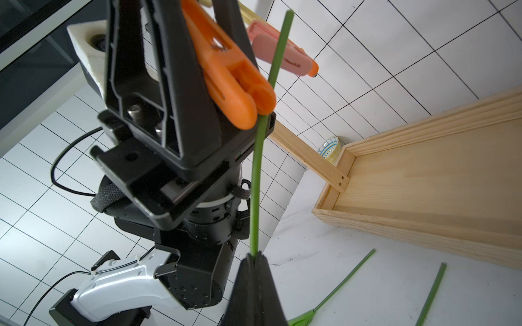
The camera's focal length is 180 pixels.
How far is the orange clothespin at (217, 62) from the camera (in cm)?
7.5
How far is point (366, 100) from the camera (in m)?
0.505
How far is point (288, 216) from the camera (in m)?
0.755
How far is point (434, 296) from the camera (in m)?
0.254
